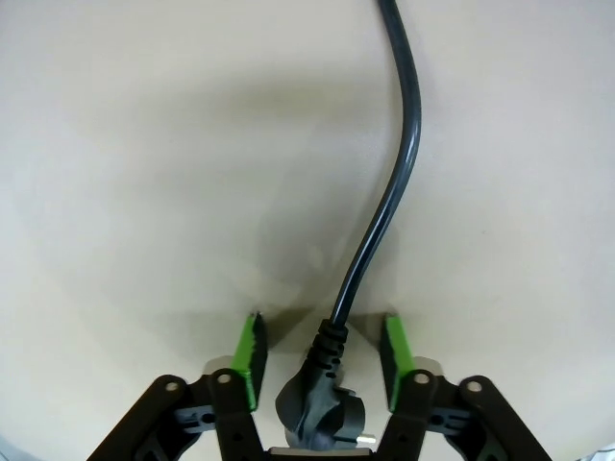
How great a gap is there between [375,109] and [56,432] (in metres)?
0.346

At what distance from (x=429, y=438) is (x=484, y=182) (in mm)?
154

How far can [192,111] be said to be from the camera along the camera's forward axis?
125mm

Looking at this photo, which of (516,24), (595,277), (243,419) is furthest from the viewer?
(595,277)

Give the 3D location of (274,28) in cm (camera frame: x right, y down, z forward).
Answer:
(-1.3, -7.8, 11.2)

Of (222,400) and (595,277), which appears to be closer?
(222,400)

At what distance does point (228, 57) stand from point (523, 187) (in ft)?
0.430

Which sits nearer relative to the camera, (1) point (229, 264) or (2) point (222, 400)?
(2) point (222, 400)

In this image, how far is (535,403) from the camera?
0.170 metres

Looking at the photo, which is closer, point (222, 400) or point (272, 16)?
point (222, 400)

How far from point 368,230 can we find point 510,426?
3.44 inches

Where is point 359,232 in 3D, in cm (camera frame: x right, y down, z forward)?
(2.1, -0.3, 13.8)

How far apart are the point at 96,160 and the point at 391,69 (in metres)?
0.130

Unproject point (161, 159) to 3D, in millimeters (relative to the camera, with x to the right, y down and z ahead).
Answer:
(-60, -33, 132)

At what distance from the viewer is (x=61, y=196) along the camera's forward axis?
140mm

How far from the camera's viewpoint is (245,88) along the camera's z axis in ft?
0.397

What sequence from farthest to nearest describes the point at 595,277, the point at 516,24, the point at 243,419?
1. the point at 595,277
2. the point at 516,24
3. the point at 243,419

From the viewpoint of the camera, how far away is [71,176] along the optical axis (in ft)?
0.446

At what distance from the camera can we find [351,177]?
0.131 metres

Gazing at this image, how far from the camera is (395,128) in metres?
0.123

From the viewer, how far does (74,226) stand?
14.5 centimetres

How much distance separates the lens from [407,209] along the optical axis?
0.134m

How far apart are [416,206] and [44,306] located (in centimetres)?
21.2
